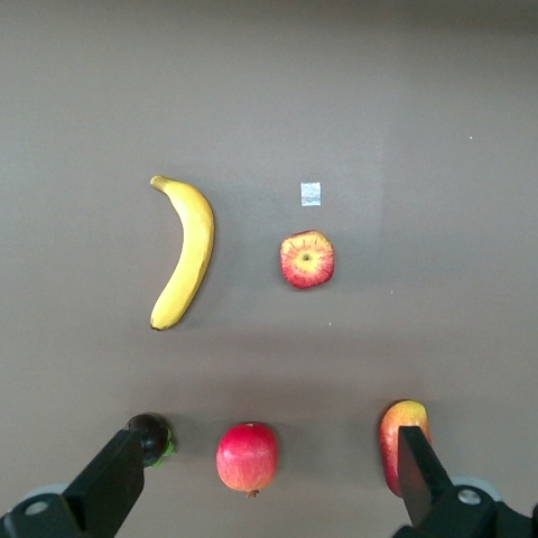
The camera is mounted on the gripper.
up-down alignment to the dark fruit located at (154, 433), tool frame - 16.4 centimetres down
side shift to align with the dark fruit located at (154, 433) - 17.0 centimetres to the left
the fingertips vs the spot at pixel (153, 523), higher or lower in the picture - Higher
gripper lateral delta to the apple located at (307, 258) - 1.8 centimetres to the right
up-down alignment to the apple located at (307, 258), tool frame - 5.0 centimetres up
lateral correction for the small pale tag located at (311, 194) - Right
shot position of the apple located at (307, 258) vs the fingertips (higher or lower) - Higher
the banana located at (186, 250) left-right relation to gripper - Left
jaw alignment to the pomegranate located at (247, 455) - 5.3 centimetres to the left; 17.9 centimetres down
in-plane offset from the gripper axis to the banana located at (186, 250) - 12.8 centimetres to the left; 5.9 centimetres up
